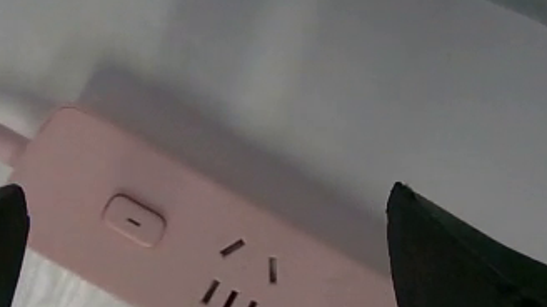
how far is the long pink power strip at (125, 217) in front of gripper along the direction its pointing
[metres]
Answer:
0.025 m or so.
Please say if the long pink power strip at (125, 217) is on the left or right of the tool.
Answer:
Left for the long pink power strip at (125, 217).
